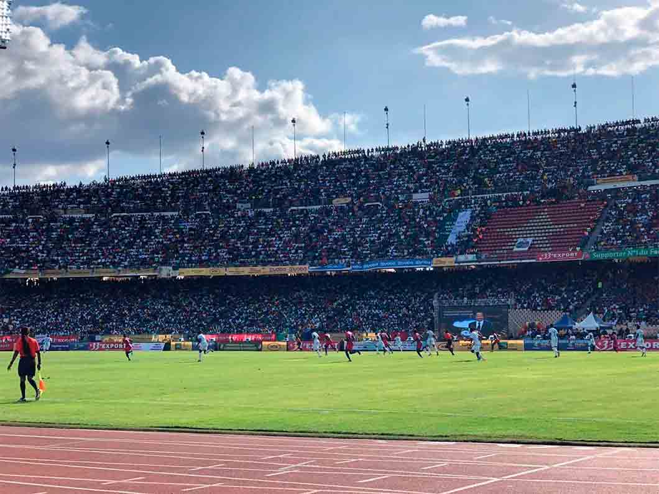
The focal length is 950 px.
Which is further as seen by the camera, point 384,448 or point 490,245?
point 490,245

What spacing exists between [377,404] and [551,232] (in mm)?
54382

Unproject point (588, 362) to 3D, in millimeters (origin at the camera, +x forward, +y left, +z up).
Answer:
(44094, -12065, -5388)

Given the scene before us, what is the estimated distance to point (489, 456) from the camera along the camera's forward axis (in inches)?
632

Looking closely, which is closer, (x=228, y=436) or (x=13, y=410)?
(x=228, y=436)

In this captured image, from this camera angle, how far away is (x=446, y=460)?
15641 mm

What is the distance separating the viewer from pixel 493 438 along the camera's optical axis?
18.3 m

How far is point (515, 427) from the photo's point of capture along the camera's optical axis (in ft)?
64.5

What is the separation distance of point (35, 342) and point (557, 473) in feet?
58.5

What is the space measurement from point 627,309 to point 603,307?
1760 millimetres

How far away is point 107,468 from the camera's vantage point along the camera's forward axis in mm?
15523

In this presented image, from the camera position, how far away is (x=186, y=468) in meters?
15.4

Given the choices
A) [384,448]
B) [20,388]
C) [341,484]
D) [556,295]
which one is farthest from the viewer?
[556,295]

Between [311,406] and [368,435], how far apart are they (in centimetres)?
627

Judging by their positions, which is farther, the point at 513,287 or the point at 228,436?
the point at 513,287

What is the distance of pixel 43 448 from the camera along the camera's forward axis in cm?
1811

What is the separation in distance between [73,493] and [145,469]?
2.11 metres

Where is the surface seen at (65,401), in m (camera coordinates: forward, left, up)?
(28.20, 7.87, -4.61)

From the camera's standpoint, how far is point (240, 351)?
7212cm

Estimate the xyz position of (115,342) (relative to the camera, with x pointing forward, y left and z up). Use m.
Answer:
(78.88, 17.85, -7.98)

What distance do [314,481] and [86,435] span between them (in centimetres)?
813

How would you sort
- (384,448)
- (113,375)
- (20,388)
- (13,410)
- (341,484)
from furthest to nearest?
(113,375), (20,388), (13,410), (384,448), (341,484)

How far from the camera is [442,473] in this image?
14422mm
